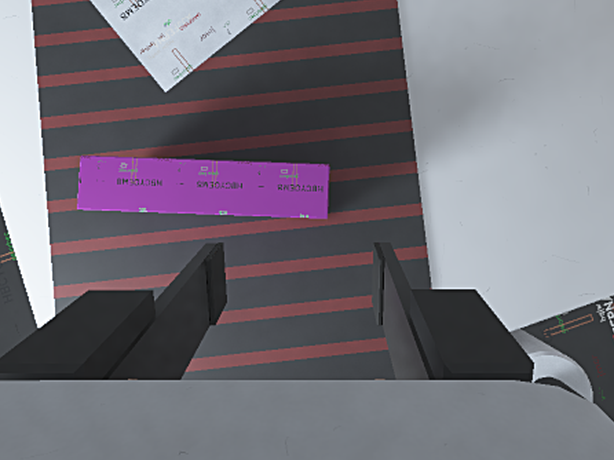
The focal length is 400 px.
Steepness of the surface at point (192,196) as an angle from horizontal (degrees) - 0 degrees
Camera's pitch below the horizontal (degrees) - 86 degrees
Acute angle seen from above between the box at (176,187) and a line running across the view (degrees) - 2 degrees
